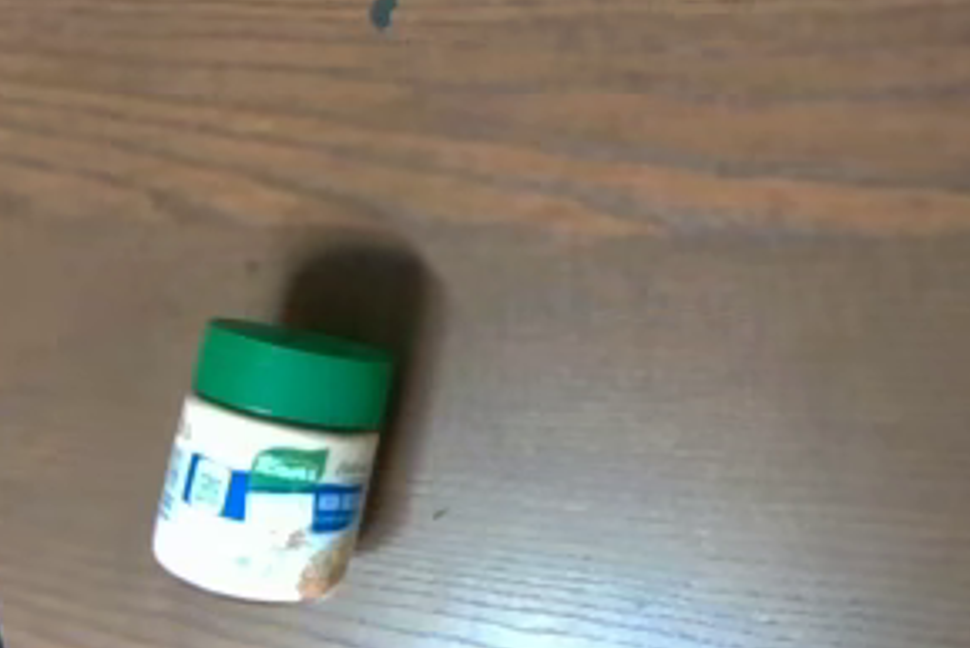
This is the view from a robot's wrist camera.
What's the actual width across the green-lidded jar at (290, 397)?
6.3 cm
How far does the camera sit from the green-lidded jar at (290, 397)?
35.0 cm
